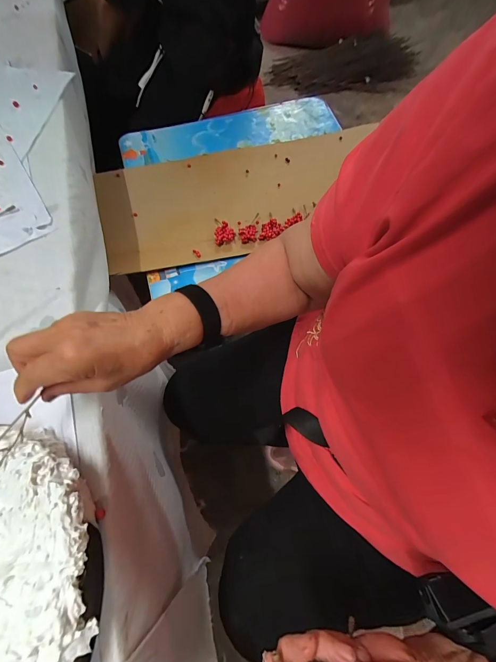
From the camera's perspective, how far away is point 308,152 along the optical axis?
81.9 cm

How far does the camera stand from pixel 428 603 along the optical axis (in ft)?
0.754

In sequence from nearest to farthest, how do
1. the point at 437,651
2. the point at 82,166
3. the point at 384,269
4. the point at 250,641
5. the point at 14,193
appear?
the point at 384,269, the point at 437,651, the point at 250,641, the point at 14,193, the point at 82,166

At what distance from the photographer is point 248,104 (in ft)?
3.468

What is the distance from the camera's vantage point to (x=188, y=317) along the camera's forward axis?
28.9cm

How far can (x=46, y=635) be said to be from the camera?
0.211 m

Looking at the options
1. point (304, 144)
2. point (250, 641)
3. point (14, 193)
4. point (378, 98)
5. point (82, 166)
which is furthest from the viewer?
point (378, 98)

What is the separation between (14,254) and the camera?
0.428 meters

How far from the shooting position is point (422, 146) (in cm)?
16.7

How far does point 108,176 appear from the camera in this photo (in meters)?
0.742

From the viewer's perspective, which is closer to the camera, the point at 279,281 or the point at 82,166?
the point at 279,281

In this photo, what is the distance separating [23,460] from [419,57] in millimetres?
2943

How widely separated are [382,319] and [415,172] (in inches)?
3.47

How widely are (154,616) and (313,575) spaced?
0.740ft

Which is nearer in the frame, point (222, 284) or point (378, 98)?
point (222, 284)

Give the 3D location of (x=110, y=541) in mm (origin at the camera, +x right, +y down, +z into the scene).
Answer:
(-128, 196, 278)

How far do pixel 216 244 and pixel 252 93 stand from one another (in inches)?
26.73

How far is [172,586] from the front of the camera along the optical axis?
36.4 cm

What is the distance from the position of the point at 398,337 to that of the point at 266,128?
893 millimetres

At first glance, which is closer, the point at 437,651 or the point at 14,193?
the point at 437,651

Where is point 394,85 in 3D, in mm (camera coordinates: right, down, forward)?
(925, -1548, 1911)

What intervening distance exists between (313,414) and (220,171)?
0.690m

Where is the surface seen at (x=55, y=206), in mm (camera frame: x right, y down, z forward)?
(-296, -193, 465)
